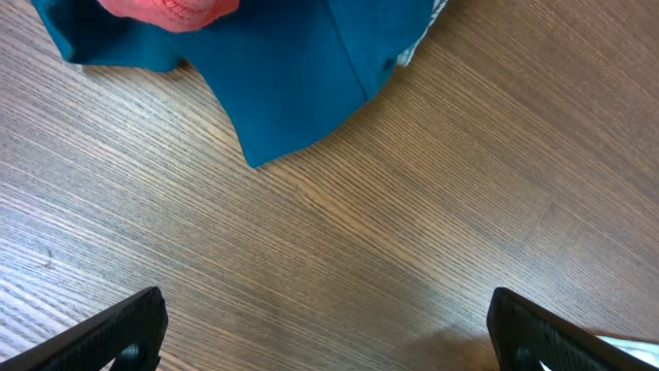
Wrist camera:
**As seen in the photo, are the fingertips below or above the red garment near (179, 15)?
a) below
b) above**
a

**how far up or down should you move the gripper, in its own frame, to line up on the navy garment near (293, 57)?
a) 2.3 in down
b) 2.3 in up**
b

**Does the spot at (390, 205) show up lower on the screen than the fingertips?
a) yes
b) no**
b

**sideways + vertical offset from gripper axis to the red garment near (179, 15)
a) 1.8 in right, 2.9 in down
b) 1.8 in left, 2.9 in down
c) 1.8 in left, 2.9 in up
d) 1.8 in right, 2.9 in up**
c

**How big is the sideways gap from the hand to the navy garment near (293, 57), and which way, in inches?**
0.6 in left

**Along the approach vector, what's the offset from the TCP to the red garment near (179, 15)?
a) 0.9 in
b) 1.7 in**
b

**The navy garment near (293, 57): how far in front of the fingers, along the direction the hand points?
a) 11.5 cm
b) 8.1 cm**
b

